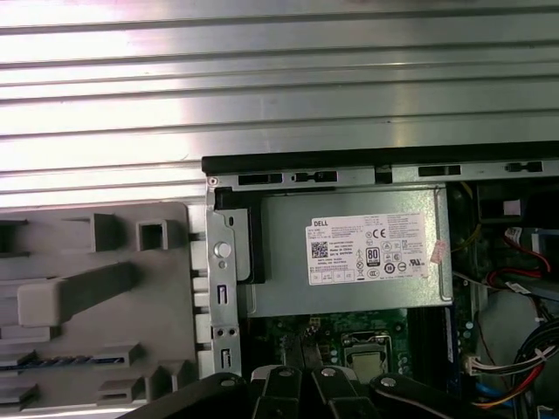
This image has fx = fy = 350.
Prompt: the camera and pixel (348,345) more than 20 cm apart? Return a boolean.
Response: true

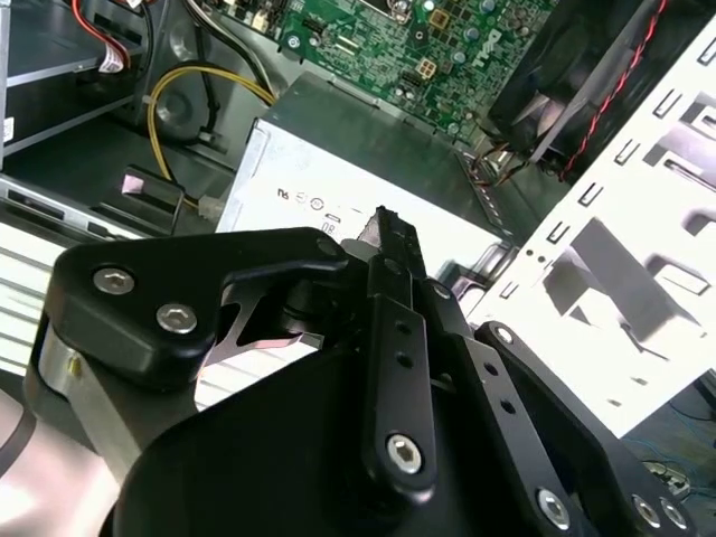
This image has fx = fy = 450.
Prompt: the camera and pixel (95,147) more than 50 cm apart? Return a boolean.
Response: false

